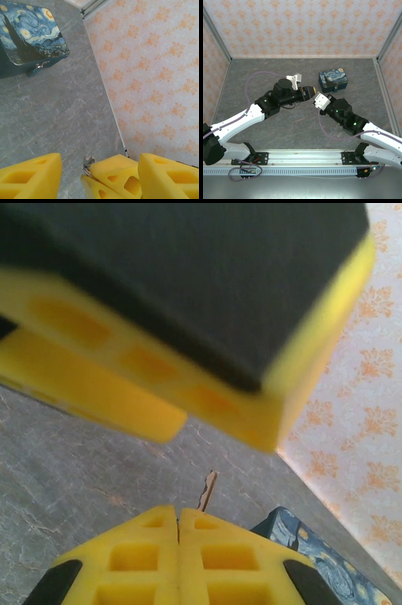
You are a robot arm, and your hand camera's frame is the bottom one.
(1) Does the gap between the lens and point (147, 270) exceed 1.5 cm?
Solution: yep
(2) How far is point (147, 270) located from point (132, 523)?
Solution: 6.6 cm
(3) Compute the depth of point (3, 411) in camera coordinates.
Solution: 36.3 cm
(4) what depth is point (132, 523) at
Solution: 8.0 cm
